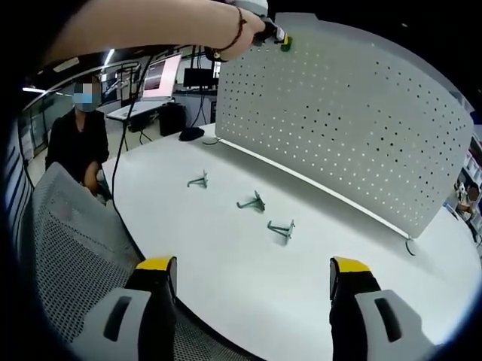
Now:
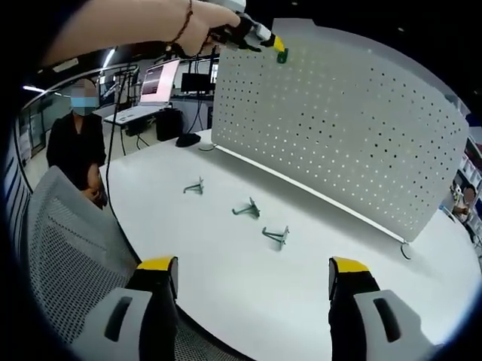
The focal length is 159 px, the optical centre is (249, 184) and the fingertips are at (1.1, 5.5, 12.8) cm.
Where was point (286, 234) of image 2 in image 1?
[292, 228]
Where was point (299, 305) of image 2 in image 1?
[304, 301]
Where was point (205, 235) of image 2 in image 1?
[209, 229]
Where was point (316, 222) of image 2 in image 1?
[322, 217]
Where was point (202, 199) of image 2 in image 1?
[206, 193]
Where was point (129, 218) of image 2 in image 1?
[132, 213]
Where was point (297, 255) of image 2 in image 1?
[303, 249]
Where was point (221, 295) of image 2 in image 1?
[225, 292]
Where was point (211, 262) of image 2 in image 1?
[215, 257]
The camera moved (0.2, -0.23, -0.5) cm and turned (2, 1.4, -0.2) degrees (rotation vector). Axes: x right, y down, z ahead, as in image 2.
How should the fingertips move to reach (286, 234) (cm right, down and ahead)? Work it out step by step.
Same point in image 1: (292, 228)
Lens distortion: small
Corrected for the turn = (292, 228) rotated by (-2, -1.4, 0.2) degrees = (288, 234)
Disparity in x = 288 - 286 = 2 px, too small to triangulate
Estimated depth ≈ 25.9 cm
Right of the camera ≈ 6.3 cm
Down from the camera ≈ 8.6 cm
From the fingertips = (right, down, depth) - fingertips = (6.3, 8.6, 25.9) - (1.1, 5.5, 12.8) = (5.2, 3.1, 13.1) cm
Would the fingertips close on that exact spot? no
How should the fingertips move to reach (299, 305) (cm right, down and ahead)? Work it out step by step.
Same point in image 1: (304, 301)
Lens distortion: too large to triangulate
Estimated depth ≈ 16.0 cm
Right of the camera ≈ 6.6 cm
Down from the camera ≈ 16.3 cm
From the fingertips = (right, down, depth) - fingertips = (6.6, 16.3, 16.0) - (1.1, 5.5, 12.8) = (5.5, 10.8, 3.2) cm
Would the fingertips close on that exact spot? no
